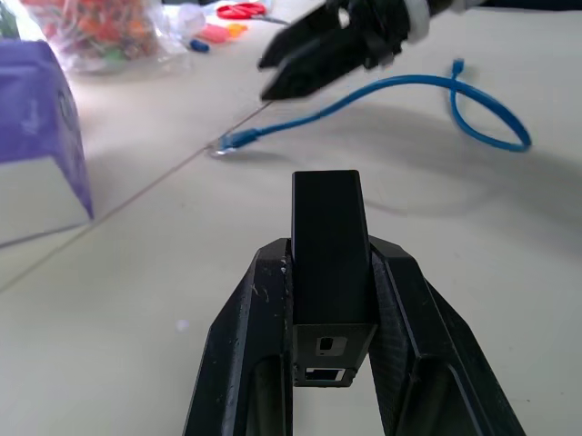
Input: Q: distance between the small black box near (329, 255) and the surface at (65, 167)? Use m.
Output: About 0.178 m.
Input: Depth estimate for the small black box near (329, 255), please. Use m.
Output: 0.083 m, roughly.
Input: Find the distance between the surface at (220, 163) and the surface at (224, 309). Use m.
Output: Straight line: 0.224 m.
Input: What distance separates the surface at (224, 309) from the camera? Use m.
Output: 0.068 m.
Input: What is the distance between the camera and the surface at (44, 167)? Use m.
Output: 0.188 m.
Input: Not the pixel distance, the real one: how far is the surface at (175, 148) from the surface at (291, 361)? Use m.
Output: Just about 0.268 m.
